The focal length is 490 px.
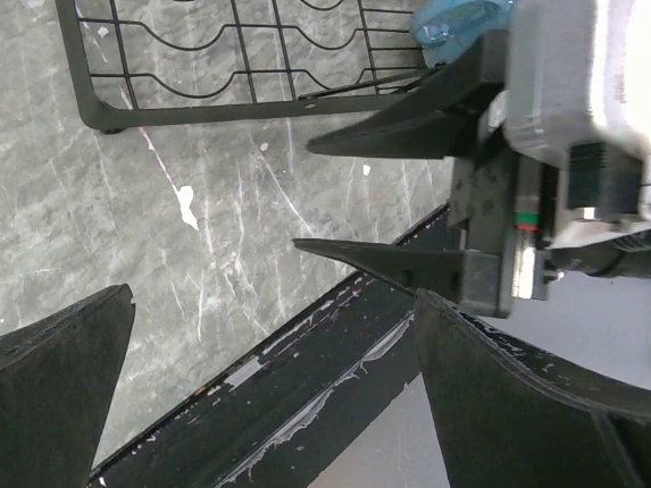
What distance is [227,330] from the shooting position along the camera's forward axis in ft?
1.218

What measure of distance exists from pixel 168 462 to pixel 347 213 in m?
0.246

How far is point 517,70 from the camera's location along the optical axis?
129mm

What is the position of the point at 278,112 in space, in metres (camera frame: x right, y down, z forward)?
(-0.039, -0.107, 0.399)

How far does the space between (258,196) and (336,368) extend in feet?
0.529

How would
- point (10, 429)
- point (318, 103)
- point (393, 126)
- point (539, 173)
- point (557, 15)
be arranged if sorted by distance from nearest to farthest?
point (10, 429) < point (557, 15) < point (539, 173) < point (393, 126) < point (318, 103)

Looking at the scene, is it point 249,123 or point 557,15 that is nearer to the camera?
point 557,15

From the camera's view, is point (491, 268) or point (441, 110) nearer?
point (491, 268)

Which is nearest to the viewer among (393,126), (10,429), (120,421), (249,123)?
(10,429)

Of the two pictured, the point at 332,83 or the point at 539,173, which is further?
the point at 332,83

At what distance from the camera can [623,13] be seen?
0.367 ft

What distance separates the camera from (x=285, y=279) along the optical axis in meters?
0.403

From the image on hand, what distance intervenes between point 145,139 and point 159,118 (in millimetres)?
22

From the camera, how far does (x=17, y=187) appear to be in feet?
0.961

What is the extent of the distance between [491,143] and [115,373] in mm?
163

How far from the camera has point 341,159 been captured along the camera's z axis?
442mm

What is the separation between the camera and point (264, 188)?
39.4 centimetres

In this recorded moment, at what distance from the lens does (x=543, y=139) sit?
125mm

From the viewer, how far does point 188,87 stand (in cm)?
36.1

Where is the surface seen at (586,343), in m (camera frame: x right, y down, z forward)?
(0.335, 0.128, 0.653)

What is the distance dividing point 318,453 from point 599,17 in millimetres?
376

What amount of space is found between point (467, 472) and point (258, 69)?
35.7 cm

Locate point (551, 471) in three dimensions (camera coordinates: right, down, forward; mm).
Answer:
(33, 33, 73)
